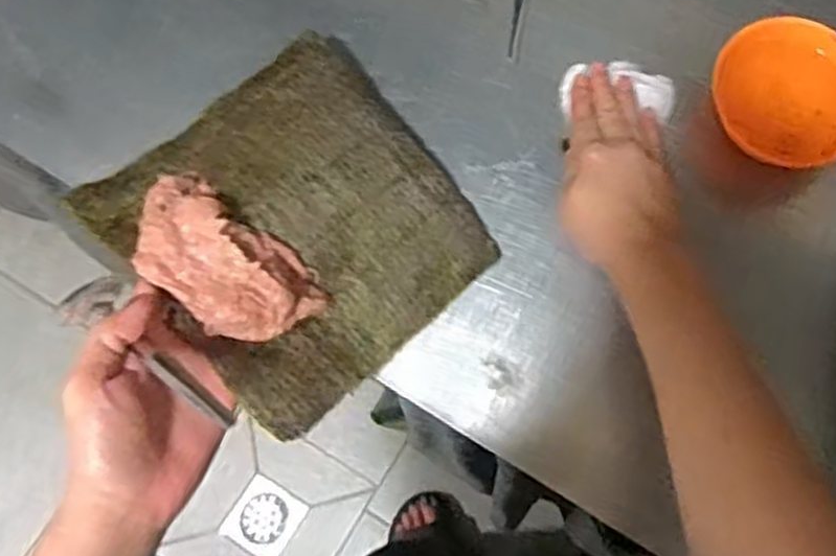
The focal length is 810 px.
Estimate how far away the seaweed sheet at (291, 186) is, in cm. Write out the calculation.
Edges: (187, 125), (390, 361)
Physical size ≈ 19.2 cm
Size in pixels = √((390 − 187)² + (361 − 125)²) = 311 px
Distance from the camera = focal length × physical size ÷ size in pixels = 810 × 19.2 ÷ 311 = 50.0 cm
